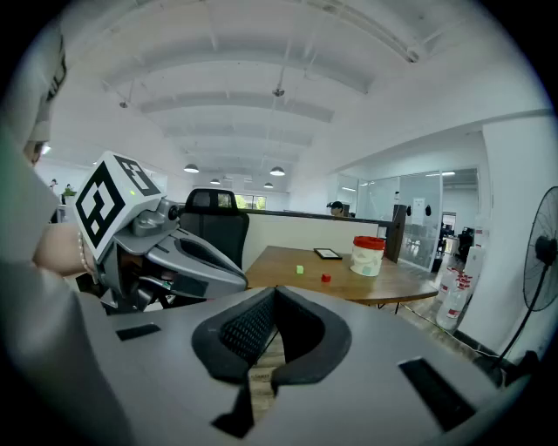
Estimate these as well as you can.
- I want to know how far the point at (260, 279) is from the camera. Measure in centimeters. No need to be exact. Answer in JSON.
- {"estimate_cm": 55}
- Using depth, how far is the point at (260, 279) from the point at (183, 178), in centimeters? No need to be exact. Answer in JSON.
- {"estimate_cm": 587}
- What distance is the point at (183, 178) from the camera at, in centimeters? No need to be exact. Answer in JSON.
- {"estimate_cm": 459}
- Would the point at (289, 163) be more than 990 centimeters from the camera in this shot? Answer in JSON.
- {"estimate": false}
